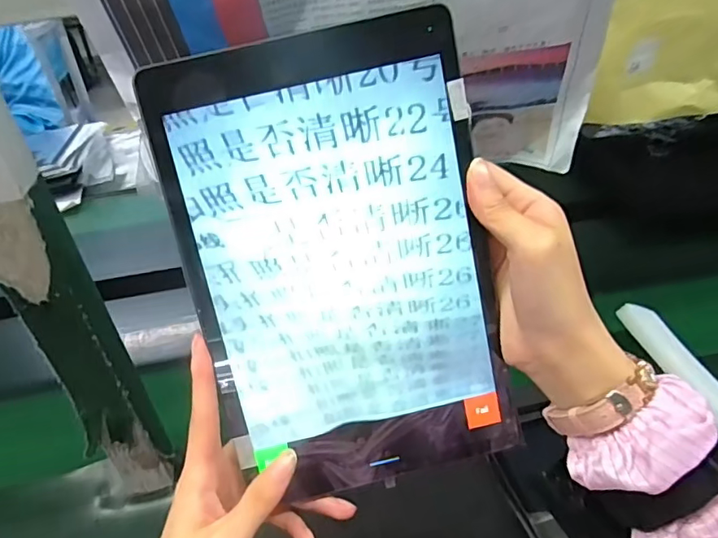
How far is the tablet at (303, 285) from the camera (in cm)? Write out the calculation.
Opposite edges: (290, 35), (388, 484)
True size ≈ 25.8 cm
Size in the image = √((388 − 290)² + (484 − 35)²) = 460 px
Focal length ≈ 520 px
Depth = focal length × true size / size in the image = 520 × 25.8 / 460 = 29.2 cm
